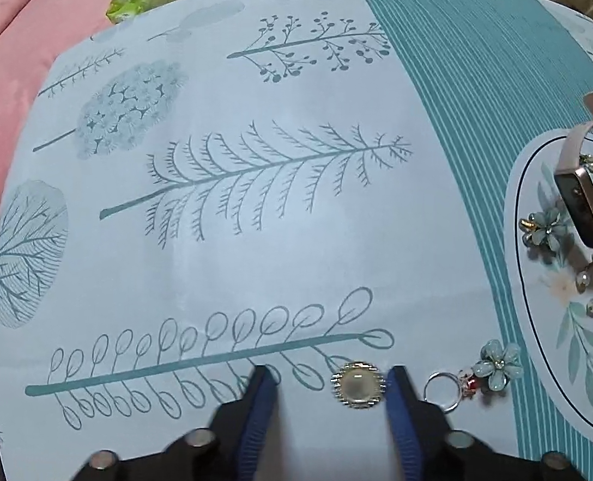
Report the depth value at the surface at (285, 103).
A. 173mm
B. 82mm
C. 366mm
A
Report the depth value at the surface at (429, 25).
A. 386mm
B. 202mm
B
Report the depth value at the surface at (465, 53).
A. 92mm
B. 188mm
C. 388mm
B
